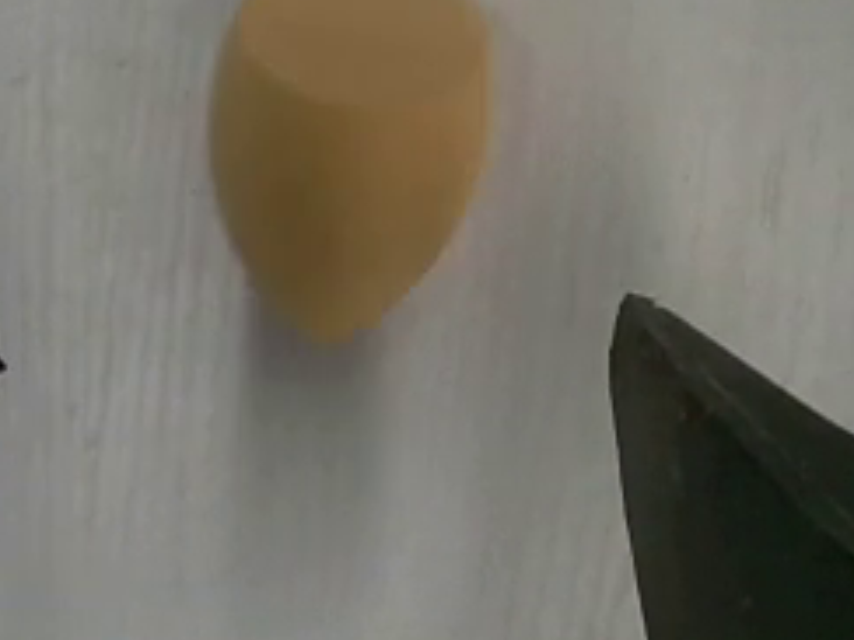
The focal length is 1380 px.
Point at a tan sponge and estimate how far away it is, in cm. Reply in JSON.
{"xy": [348, 145], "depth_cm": 18.2}
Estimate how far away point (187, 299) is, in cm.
22.4
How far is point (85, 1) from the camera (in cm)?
22.2
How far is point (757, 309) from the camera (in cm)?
21.5
